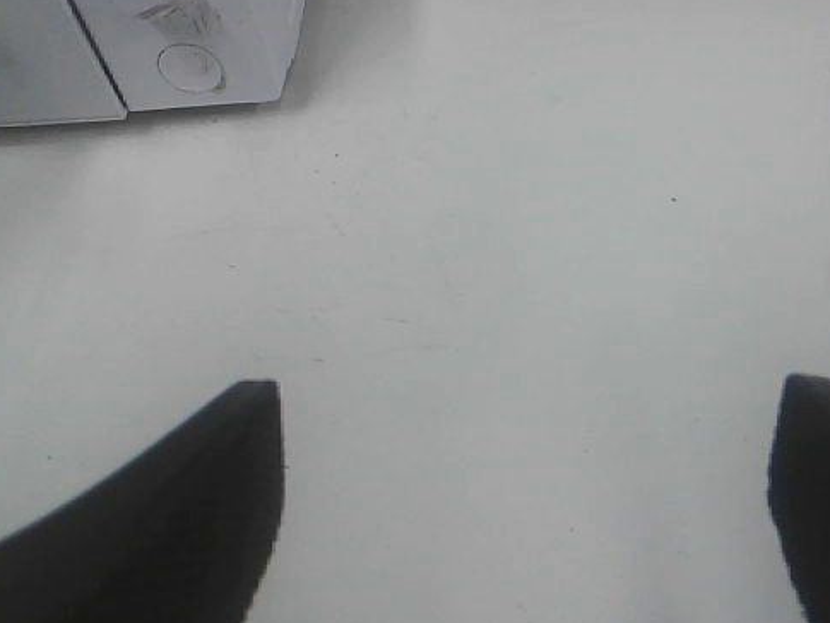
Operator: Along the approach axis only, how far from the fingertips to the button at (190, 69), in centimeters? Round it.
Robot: approx. 40 centimeters
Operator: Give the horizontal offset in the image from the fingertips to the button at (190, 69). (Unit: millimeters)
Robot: left 187 millimeters
